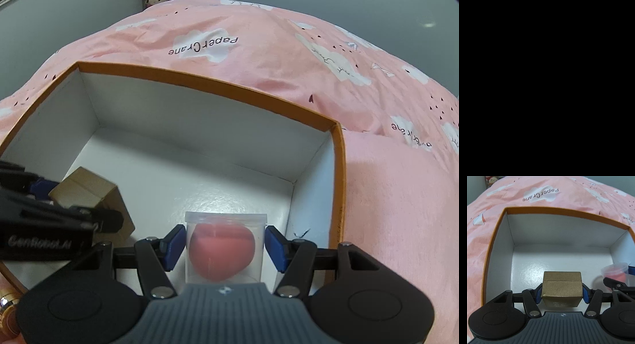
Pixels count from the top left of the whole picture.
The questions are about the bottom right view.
[INFO] the gold cardboard box at (562, 288) breadth: 5.4 centimetres
[INFO] the pink cloud-print bedspread at (549, 191) observed depth: 34.5 centimetres
